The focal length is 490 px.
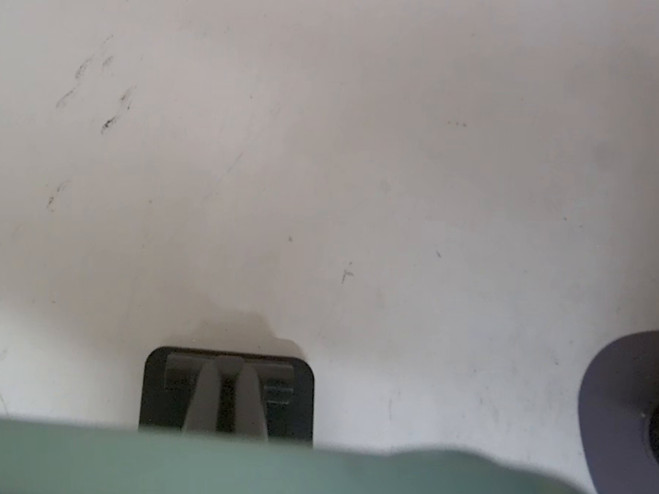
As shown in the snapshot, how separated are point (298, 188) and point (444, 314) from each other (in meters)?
0.08

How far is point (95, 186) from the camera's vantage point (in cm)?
20.5

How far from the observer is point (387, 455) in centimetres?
5.6

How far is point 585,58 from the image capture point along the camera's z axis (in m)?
0.27

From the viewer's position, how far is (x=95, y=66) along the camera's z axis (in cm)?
21.7

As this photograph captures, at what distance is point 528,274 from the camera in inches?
9.49

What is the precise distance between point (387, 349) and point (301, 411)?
46mm

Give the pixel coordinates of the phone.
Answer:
(216, 491)

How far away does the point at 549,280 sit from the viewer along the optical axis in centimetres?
24.2

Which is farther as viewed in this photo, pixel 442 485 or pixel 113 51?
pixel 113 51

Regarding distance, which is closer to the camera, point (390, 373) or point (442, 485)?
point (442, 485)

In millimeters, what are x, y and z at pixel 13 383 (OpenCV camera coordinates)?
(-132, 54, 180)

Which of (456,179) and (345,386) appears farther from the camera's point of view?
(456,179)

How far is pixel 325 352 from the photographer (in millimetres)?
213

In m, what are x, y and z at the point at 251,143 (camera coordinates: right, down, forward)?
(-0.037, -0.045, 0.226)

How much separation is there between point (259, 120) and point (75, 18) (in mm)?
103

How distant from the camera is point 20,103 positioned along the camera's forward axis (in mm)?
204

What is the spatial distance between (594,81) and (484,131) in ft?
0.20
